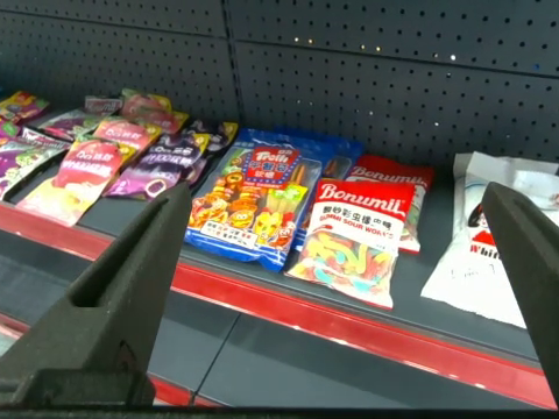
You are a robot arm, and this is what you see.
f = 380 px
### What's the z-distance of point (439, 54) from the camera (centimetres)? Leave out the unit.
48.1

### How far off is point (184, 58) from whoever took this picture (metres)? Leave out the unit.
0.649

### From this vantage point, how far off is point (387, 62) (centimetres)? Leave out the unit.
51.6

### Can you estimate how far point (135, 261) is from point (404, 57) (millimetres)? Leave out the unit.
507

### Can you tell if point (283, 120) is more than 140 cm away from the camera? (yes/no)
No.

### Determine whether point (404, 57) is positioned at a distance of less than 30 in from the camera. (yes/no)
Yes.

